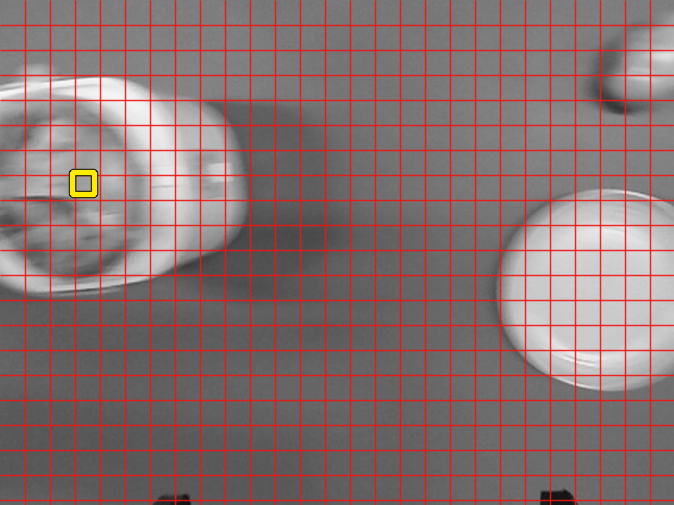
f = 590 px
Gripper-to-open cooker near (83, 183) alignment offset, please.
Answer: 23.9 cm left, then 9.1 cm up.
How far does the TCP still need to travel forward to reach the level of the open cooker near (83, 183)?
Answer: 30.0 cm.
